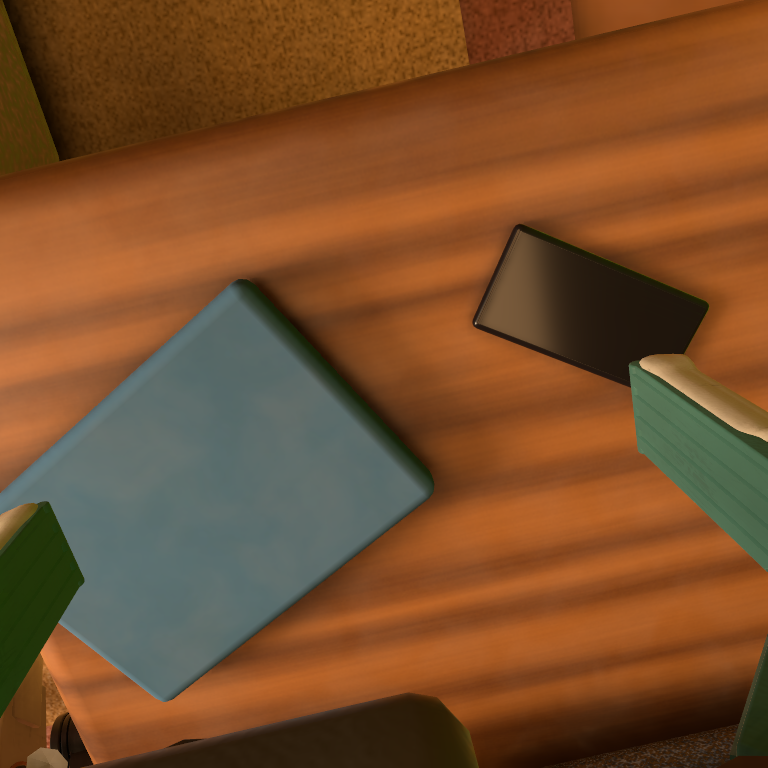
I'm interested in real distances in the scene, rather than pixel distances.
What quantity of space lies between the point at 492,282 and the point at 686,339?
0.376 ft

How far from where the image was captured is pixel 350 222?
35.5cm

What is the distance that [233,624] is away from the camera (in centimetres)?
39.9

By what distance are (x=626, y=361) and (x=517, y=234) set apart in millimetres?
96

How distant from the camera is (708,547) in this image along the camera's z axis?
0.433 metres

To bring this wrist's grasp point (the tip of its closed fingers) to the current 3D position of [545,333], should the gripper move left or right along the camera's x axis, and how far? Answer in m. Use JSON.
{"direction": "right", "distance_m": 0.097}

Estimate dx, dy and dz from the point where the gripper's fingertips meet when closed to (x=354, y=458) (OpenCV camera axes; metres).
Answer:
(-0.007, 0.018, 0.199)

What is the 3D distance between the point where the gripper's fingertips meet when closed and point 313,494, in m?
0.210

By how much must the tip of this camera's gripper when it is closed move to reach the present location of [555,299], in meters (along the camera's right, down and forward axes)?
(0.101, -0.068, 0.196)

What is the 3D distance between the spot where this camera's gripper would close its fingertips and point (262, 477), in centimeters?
20.9

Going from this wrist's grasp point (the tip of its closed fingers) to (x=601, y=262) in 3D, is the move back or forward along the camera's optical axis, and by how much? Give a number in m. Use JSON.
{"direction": "forward", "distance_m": 0.191}

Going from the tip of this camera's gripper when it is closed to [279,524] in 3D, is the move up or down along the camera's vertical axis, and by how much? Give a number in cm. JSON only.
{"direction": "down", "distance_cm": 5.6}

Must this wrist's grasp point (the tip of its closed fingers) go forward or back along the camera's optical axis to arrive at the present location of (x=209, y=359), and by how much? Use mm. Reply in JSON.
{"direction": "forward", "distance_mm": 176}

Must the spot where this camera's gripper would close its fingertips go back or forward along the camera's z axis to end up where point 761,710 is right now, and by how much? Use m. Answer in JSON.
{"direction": "back", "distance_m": 0.099}

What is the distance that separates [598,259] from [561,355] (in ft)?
0.180

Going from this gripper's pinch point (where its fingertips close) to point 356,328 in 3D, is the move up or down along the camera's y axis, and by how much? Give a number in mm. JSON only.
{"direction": "up", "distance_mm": 53}

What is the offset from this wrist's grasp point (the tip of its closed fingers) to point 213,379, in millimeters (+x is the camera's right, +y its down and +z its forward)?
(-79, -25, 180)

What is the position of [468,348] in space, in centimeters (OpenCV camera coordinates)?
(4.7, -2.0, 38.1)

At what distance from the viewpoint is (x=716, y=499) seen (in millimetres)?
137

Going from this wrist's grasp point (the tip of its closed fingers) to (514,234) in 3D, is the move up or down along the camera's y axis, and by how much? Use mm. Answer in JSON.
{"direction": "up", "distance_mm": 100}
